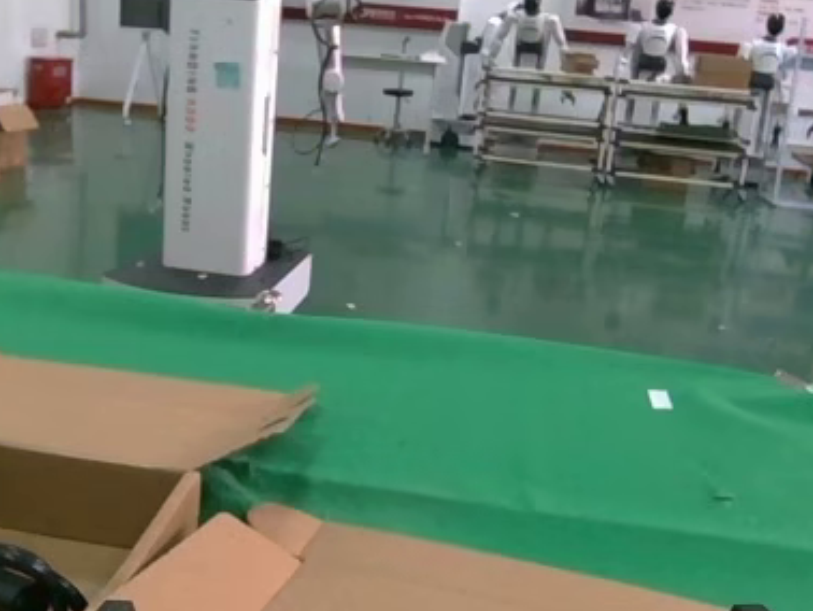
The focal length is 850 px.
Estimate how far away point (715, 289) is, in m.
3.806
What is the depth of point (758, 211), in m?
5.374
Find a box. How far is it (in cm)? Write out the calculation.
Pixel: (719, 69)
Endpoints: (696, 68), (750, 75)
Apparent size = sqrt((750 - 696)^2 + (75 - 68)^2) = 54 px
True size: about 36.9 cm
Depth = focal length * true size / apparent size = 850 * 36.9 / 54 = 580.8 cm
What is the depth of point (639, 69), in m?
6.272
